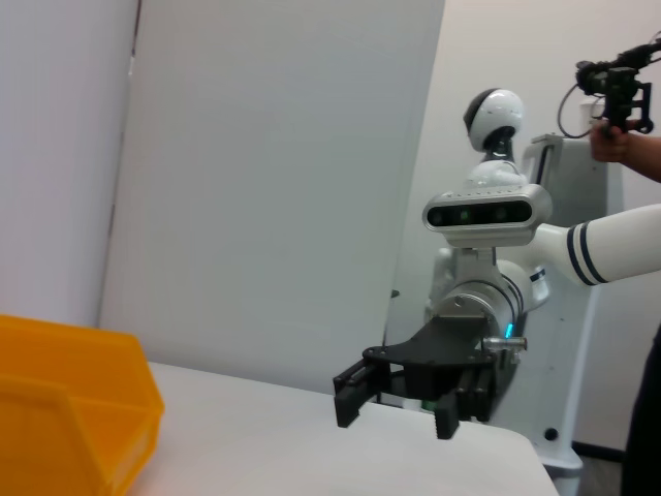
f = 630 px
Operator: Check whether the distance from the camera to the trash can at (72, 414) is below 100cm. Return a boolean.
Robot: True
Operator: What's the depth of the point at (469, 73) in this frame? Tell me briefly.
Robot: The camera is separated from the point at (469, 73) by 259.9cm.
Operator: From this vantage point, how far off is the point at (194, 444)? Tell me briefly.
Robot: In camera coordinates, the point at (194, 444) has a depth of 62.6cm.
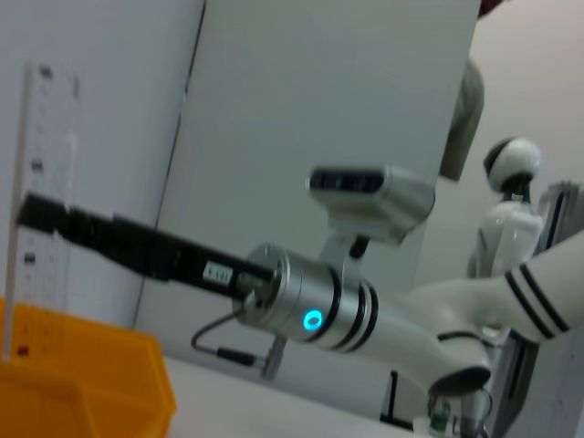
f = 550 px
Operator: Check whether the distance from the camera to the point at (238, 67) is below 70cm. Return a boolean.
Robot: False
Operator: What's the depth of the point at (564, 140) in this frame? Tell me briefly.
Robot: The camera is separated from the point at (564, 140) by 245.6cm.
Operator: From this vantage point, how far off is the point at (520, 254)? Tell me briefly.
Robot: In camera coordinates, the point at (520, 254) has a depth of 171.5cm.
